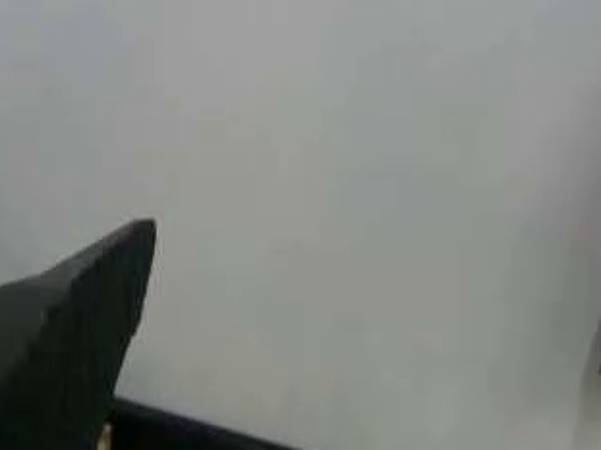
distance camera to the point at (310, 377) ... 53.3 cm
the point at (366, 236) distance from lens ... 46.7 cm
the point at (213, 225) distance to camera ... 48.7 cm
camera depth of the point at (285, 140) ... 44.8 cm
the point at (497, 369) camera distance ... 49.5 cm
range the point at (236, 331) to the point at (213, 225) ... 7.8 cm
